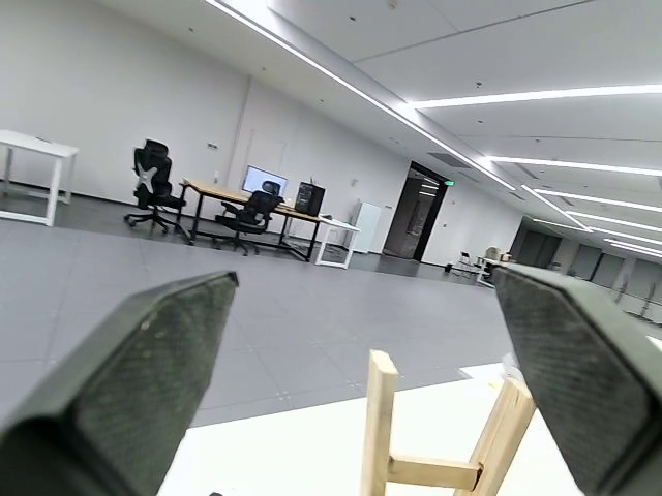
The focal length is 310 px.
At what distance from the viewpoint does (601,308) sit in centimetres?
6.1

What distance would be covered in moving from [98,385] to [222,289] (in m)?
0.043

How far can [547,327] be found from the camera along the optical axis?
69 millimetres

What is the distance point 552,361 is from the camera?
68 mm

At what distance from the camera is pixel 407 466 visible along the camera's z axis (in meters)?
0.246

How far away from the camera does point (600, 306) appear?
0.061 m

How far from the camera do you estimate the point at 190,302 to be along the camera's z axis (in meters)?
0.073

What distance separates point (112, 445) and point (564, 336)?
0.276 ft

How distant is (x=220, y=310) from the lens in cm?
8.9

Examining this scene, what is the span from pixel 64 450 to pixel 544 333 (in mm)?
89

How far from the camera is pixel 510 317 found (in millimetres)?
88

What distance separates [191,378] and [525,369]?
82mm

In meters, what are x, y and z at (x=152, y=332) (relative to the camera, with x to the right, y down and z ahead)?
(-0.037, 0.013, 0.059)

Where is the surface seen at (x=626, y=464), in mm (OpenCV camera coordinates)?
(44, 32, 49)

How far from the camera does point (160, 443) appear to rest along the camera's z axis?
62 mm

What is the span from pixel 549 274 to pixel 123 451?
0.095 meters

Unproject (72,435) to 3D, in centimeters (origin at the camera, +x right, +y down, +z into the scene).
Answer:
(-4.0, 2.5, 4.4)
